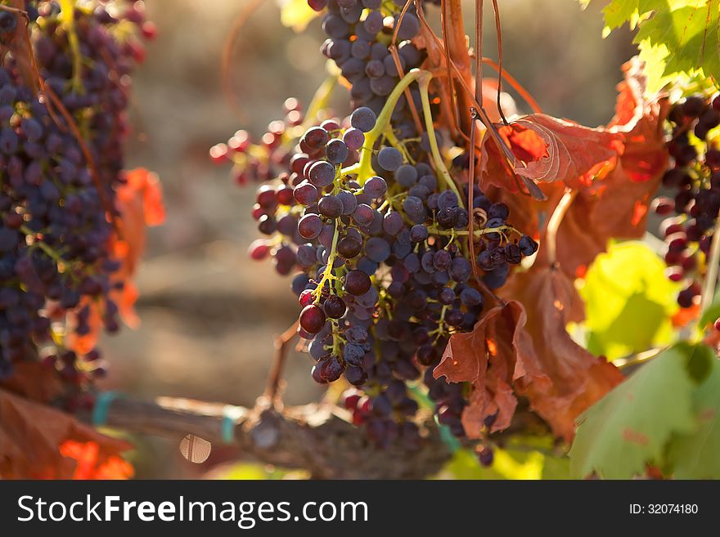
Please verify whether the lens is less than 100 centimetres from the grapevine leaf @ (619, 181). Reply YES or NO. YES
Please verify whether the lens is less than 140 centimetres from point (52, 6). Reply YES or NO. YES
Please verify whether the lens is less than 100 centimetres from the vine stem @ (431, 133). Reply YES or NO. YES
